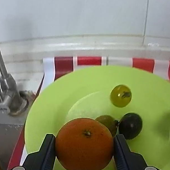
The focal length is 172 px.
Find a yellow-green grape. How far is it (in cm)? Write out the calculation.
Location: (120, 96)
Endpoints: (120, 84), (120, 107)
Span in pixels = 107 - 84 = 23 px
True span: about 3.0 cm
Distance = focal length * true span / span in pixels = 172 * 3.0 / 23 = 22.4 cm
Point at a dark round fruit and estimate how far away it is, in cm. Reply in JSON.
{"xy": [130, 125], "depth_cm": 18.1}
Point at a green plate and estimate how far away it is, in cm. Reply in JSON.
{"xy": [169, 156], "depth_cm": 16.5}
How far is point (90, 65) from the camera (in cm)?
29.4
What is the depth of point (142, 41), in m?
0.288
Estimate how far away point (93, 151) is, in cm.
10.2
